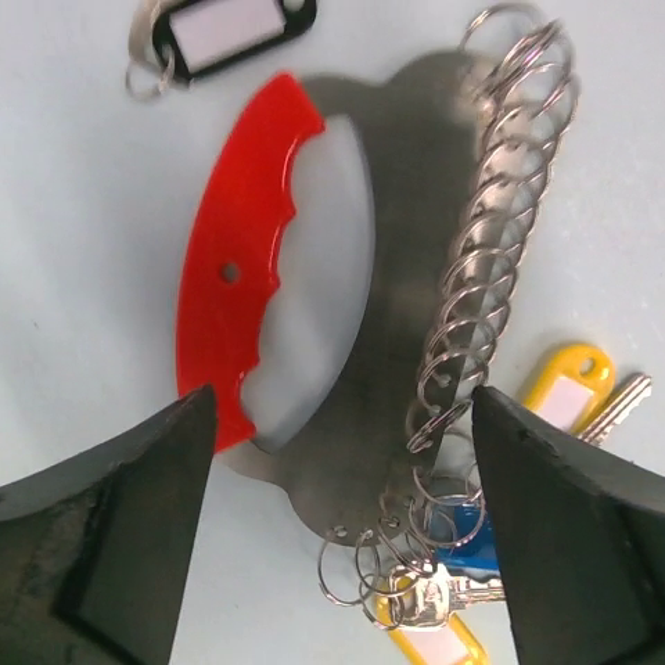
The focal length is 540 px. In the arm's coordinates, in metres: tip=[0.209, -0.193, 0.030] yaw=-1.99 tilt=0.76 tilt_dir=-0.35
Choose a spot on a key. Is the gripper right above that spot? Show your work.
Key: at (637, 388)
Going straight down, the gripper lands at: (346, 386)
Error right in the picture: about 0.089 m
Error up in the picture: about 0.000 m
Picture right, in the arm's axes = (cos(yaw), sin(yaw)) = (cos(-1.99), sin(-1.99)) = (-0.407, -0.913)
Picture up, in the arm's axes = (-sin(yaw), cos(yaw)) = (0.913, -0.407)
Move = error right * picture right + error up * picture up = 0.089 * (-0.407, -0.913) + 0.000 * (0.913, -0.407) = (-0.036, -0.081) m
Goal = tip + move = (0.209, -0.193) + (-0.036, -0.081) = (0.173, -0.274) m
Distance to move = sqrt((-0.036)^2 + (-0.081)^2) = 0.089 m
Lined up (within 0.02 m)? 0.089 >= 0.02, so no
